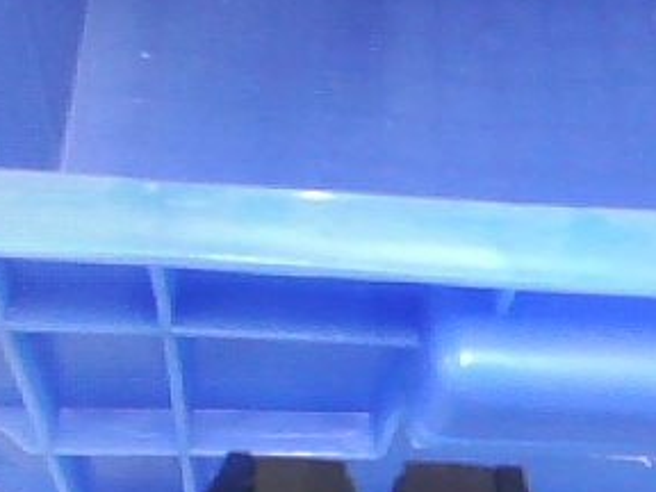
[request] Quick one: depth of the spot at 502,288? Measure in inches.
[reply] That's 6.6 inches.
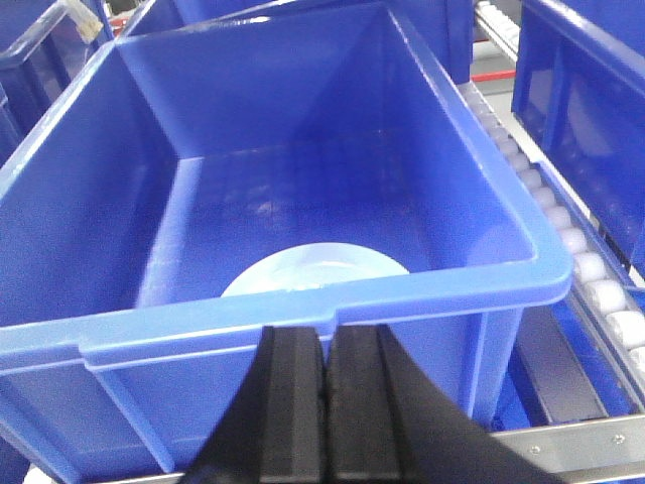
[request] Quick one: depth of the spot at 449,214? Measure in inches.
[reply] That's 15.5 inches.
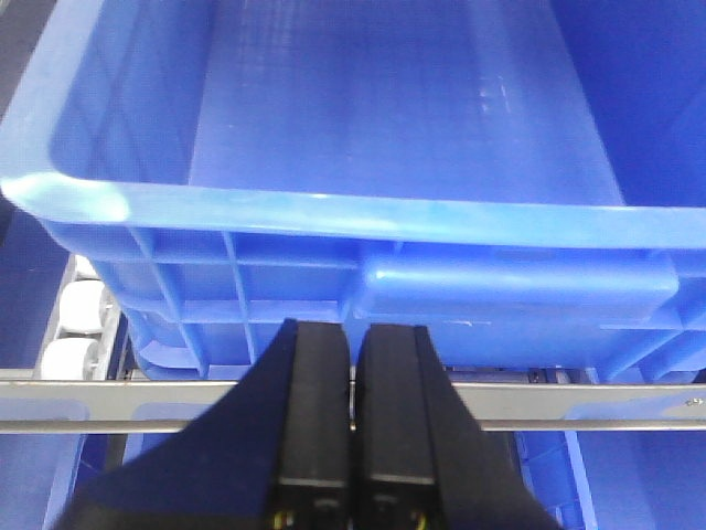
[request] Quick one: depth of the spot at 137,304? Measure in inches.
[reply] That's 8.9 inches.
